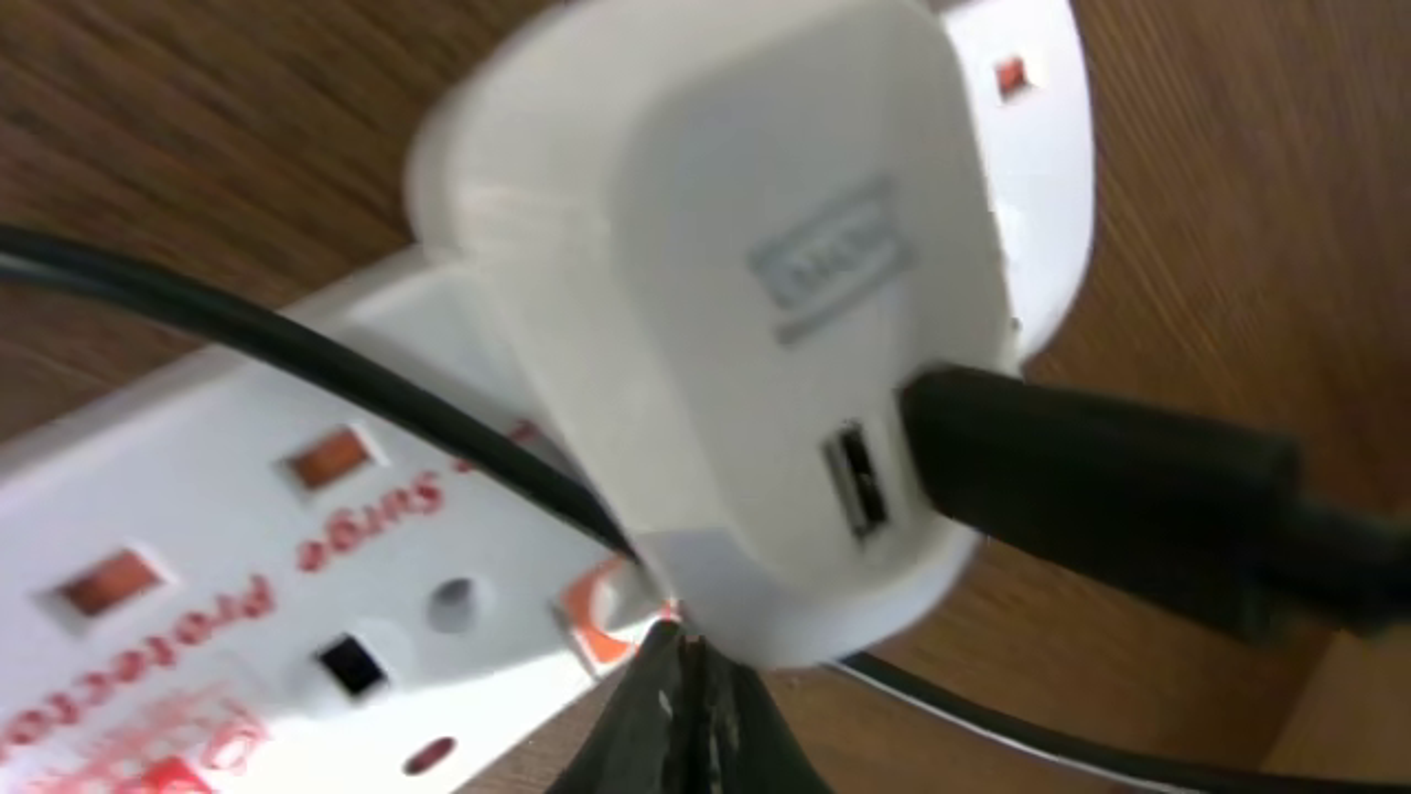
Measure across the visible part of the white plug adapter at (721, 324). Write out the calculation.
Real span ≈ 4.3 cm
Edges: (561, 435), (977, 149)
Span in pixels = √((977 - 561)² + (435 - 149)²) = 505 px
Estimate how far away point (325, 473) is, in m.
0.07
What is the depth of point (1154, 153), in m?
0.18
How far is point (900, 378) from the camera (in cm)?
6.4
